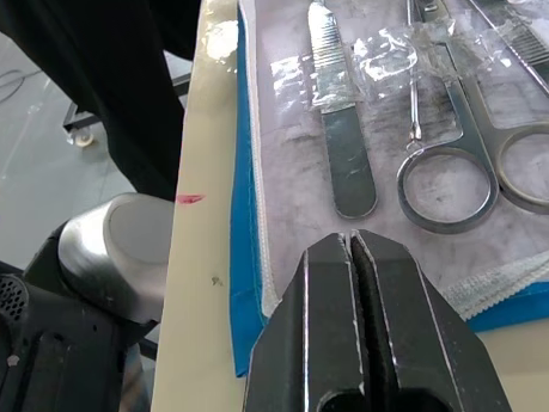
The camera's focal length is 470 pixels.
What is the distance between pixel [272, 133] and pixel [145, 272], measured point to point (millimeters)? Roughly is fine.
Answer:
That's roughly 197 mm.
What is the distance between pixel [321, 184] and pixel [83, 311], measured point to point (millimeters)? Roughly is fine.
Answer:
That's roughly 198 mm.
What is the distance between pixel [160, 386] and pixel [481, 314], measured point to point (millimeters)? Roughly is fine.
Answer:
That's roughly 75 mm.
